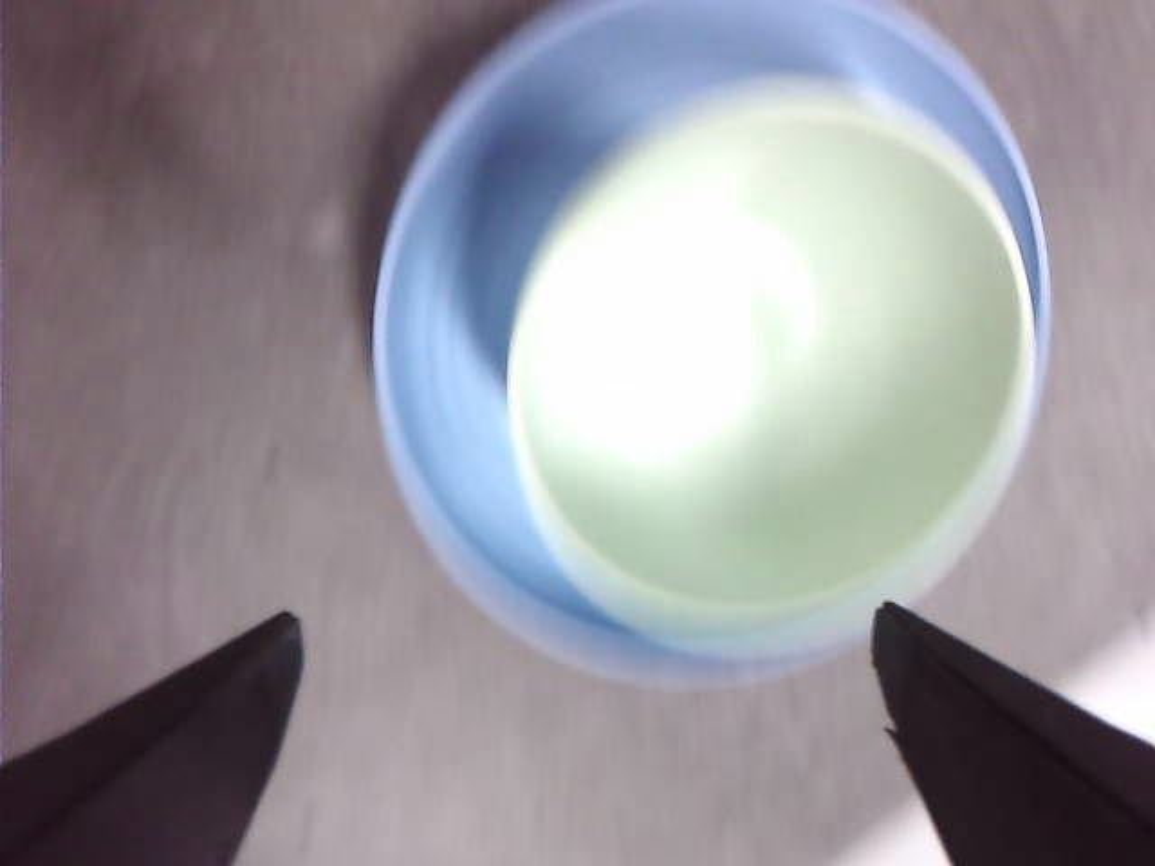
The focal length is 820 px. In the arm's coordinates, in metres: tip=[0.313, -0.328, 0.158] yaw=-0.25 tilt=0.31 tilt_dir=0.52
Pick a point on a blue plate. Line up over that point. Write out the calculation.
Blue plate: at (591, 71)
Going straight down, the gripper lands at: (502, 473)
Error right in the image ≈ 0.024 m
Error up in the image ≈ 0.110 m
Image right, in the arm's axes = (cos(yaw), sin(yaw)) = (cos(-0.25), sin(-0.25)) = (0.969, -0.247)
Image up, in the arm's axes = (-sin(yaw), cos(yaw)) = (0.247, 0.969)
Move = error right × image right + error up × image up = 0.024 × (0.969, -0.247) + 0.110 × (0.247, 0.969) = (0.050, 0.101) m
Goal = tip + move = (0.313, -0.328) + (0.050, 0.101) = (0.363, -0.227) m
Length of the move = √(0.050² + 0.101²) = 0.113 m
Lined up to begin with (within 0.02 m)? 0.113 ≥ 0.02, so no
